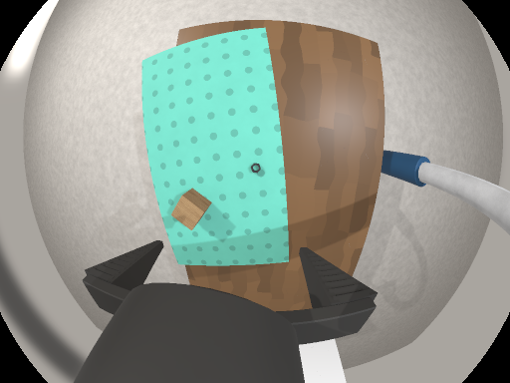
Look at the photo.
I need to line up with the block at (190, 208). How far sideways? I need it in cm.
Left by 12.0 centimetres.
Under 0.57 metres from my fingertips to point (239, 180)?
Yep.
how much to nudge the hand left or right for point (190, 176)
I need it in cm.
Left by 13.6 centimetres.
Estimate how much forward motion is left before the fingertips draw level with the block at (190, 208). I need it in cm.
24.3 centimetres.
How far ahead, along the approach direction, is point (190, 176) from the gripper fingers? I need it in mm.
303 millimetres.
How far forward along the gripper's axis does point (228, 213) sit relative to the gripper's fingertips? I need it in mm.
299 millimetres.
